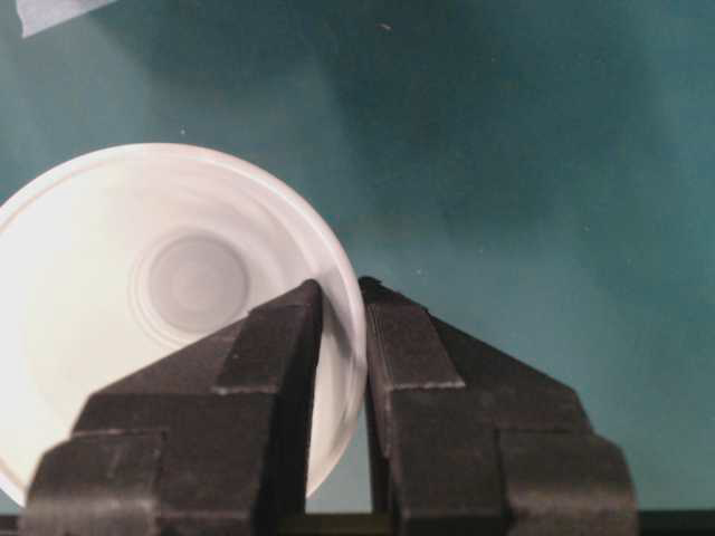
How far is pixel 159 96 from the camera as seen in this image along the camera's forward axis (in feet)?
0.659

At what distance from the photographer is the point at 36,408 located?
0.163 meters

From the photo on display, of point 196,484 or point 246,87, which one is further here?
point 246,87

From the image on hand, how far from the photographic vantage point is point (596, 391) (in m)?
0.208

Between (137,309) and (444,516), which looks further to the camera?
(137,309)

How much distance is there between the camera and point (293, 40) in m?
0.197

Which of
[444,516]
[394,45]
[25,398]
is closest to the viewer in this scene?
[444,516]

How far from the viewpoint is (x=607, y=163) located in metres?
0.198

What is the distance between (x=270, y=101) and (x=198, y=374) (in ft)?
0.398

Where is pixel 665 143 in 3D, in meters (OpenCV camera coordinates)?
(0.084, -0.037, 0.196)

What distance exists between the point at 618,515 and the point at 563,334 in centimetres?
13.1

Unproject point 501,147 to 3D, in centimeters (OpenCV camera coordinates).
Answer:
(4.0, -3.6, 19.8)

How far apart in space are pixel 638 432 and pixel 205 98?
0.155 metres

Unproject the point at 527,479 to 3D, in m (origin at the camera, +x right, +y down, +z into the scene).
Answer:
(0.019, 0.022, 0.078)

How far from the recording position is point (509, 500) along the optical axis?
0.257 feet

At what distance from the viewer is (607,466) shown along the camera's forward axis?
0.257 feet

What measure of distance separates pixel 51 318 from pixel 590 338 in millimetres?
142

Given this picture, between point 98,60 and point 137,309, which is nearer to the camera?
point 137,309

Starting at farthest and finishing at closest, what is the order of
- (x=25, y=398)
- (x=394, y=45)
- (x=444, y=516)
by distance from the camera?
(x=394, y=45)
(x=25, y=398)
(x=444, y=516)

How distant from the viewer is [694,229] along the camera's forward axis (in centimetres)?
19.9

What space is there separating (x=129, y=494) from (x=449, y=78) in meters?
0.150

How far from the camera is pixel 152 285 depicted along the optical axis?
0.178 m
